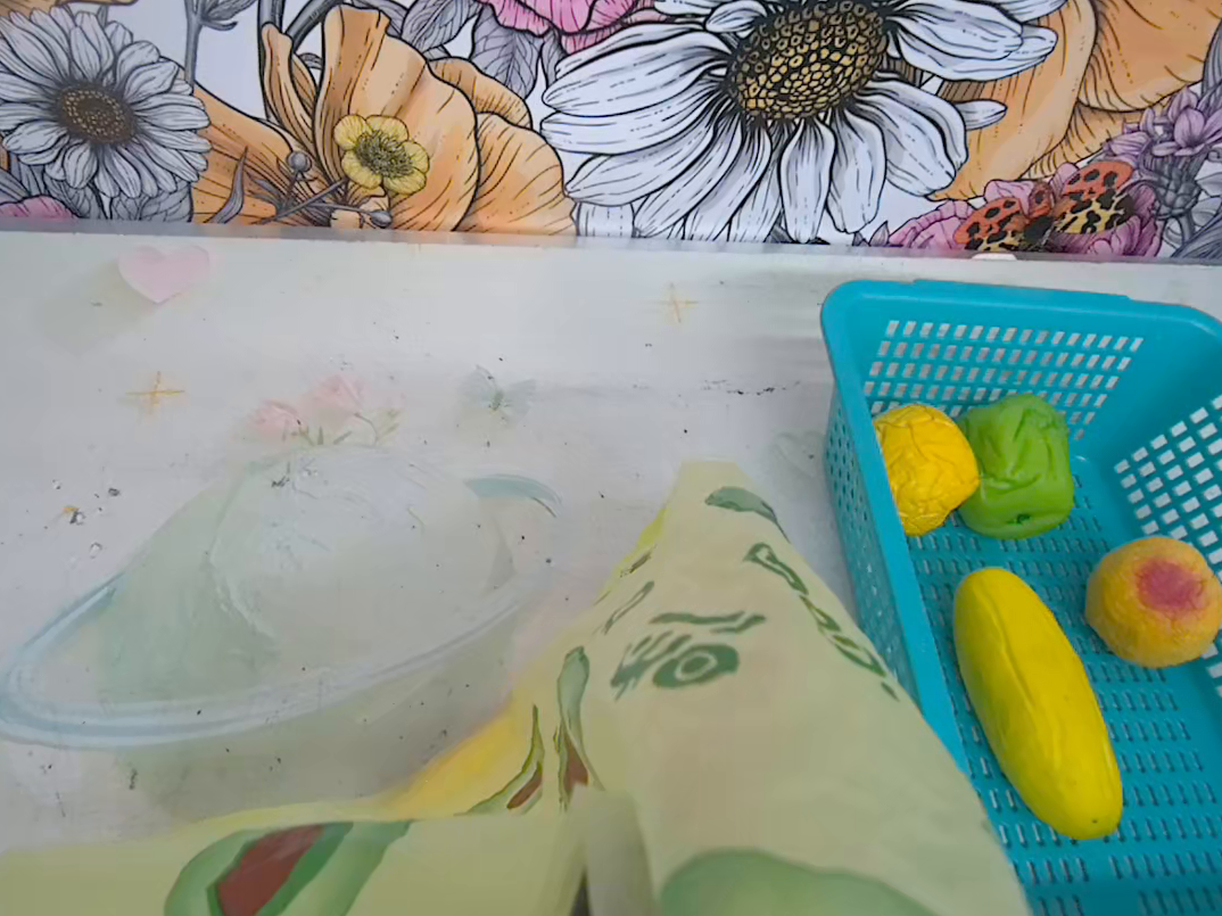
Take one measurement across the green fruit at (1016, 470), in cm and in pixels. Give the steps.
True size ≈ 7.8 cm
Opposite edges: (1016, 394), (1016, 538)
Size in the image = 538 - 394 = 144 px
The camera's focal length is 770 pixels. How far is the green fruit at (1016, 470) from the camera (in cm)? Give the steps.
Distance from the camera = focal length * true size / size in the image = 770 * 7.8 / 144 = 41.7 cm
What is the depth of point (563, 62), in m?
0.49
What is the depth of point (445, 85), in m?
0.49
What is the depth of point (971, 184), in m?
0.61
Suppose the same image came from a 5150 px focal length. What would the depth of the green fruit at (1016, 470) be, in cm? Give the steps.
Distance from the camera = focal length * true size / size in the image = 5150 * 7.8 / 144 = 279.0 cm
